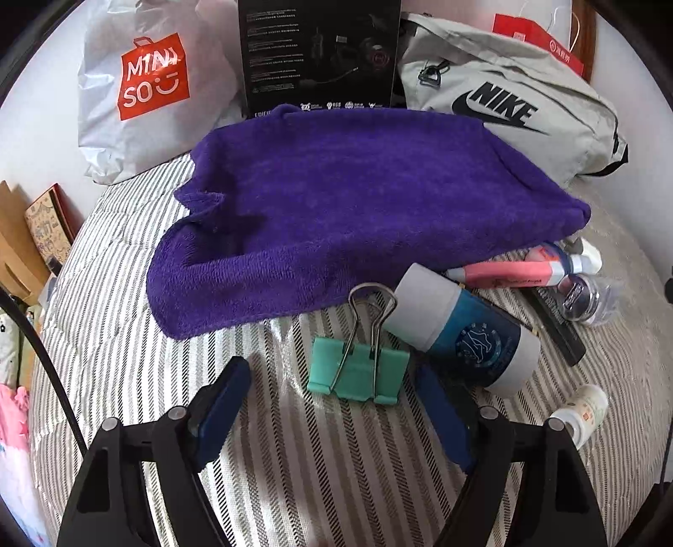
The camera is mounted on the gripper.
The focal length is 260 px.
Between the striped bed near x=294, y=463 and pixel x=217, y=333, which is nearer the lens?
=> the striped bed near x=294, y=463
Which is farther out, pixel x=243, y=368 or the purple towel near x=337, y=202?
=> the purple towel near x=337, y=202
Estimate the distance between the camera and pixel x=144, y=221. I need it in centimetres.
=> 18.7 centimeters
What's the depth of the green binder clip near x=358, y=370 in this frame? I need it in centimetres.
=> 10.7 centimeters
Which of pixel x=380, y=286 and pixel x=168, y=271 is at the front, depth-wise?
=> pixel x=168, y=271
Guess how far pixel x=423, y=288 is from the lens. I need it in centimetres.
=> 10.5 centimeters
Estimate depth: pixel x=441, y=155. I need it in centimetres.
=> 23.9 centimeters
